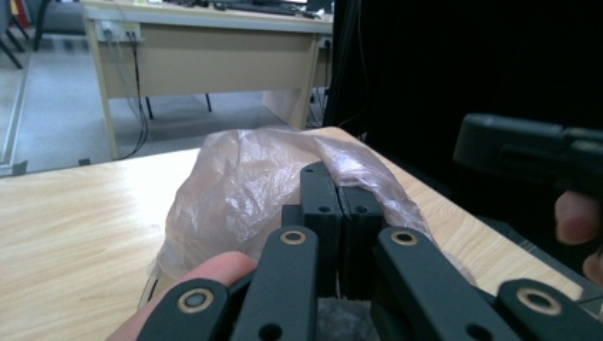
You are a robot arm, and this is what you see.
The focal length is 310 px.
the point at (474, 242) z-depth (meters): 0.44
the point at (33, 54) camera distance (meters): 2.90
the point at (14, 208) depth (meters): 0.37
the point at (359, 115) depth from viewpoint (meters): 1.59
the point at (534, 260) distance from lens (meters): 0.43
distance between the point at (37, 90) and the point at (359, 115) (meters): 2.36
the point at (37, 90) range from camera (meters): 2.25
